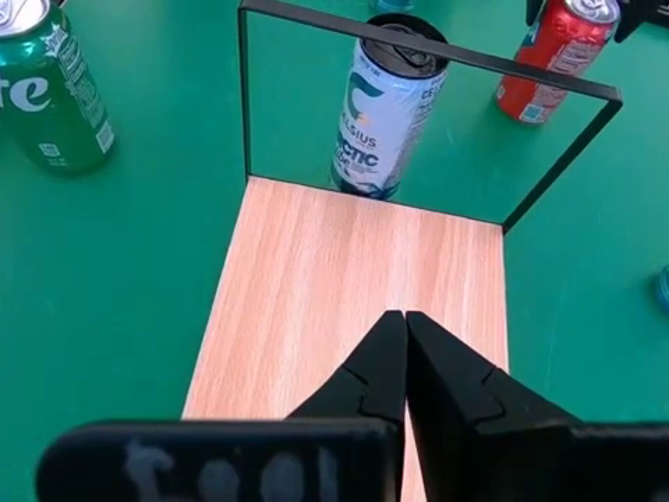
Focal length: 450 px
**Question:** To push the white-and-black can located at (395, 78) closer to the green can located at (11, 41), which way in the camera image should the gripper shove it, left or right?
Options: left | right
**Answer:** left

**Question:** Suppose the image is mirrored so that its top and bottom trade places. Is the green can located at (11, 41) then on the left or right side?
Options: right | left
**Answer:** left

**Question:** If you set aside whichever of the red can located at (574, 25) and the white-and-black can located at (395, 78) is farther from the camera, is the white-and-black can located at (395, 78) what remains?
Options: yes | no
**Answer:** yes

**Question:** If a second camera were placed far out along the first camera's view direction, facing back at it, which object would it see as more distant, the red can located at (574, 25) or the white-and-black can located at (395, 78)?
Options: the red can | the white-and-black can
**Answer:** the white-and-black can

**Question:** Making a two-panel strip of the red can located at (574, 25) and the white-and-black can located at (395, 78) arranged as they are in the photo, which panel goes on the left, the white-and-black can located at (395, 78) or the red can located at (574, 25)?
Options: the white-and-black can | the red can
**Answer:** the white-and-black can

